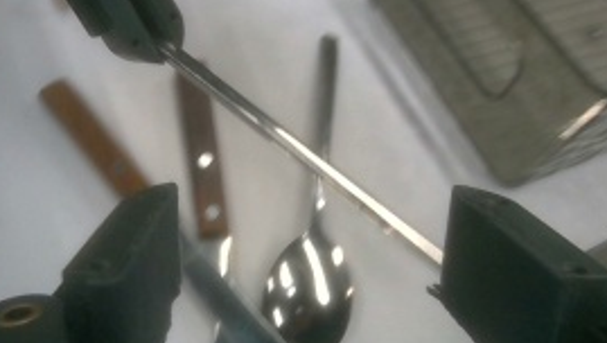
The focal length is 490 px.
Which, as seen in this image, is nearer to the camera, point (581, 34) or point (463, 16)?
point (463, 16)

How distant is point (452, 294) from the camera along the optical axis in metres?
0.100

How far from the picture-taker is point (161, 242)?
0.279 feet

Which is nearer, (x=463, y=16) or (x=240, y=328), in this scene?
(x=240, y=328)

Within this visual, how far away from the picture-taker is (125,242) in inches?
2.95

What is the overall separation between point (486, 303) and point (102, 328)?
0.064 m

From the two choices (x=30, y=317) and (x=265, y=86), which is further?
(x=265, y=86)

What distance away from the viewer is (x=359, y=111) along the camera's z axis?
26.7 centimetres

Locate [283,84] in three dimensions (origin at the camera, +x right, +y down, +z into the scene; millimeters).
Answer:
(-12, -47, 268)

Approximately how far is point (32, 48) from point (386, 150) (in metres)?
0.194

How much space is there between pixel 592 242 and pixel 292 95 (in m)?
0.167

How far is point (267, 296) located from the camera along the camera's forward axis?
204 millimetres

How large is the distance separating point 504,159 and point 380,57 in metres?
0.091

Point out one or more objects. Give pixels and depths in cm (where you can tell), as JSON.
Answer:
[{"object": "rod", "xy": [298, 154]}, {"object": "wooden-handled knife", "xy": [201, 177], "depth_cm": 22.0}, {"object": "spoon", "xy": [310, 278], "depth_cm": 20.6}]

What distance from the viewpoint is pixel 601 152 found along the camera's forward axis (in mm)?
270

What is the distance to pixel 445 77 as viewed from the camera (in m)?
0.269

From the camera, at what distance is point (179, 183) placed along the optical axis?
22.7 cm

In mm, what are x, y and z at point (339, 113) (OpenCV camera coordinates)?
(19, -30, 265)
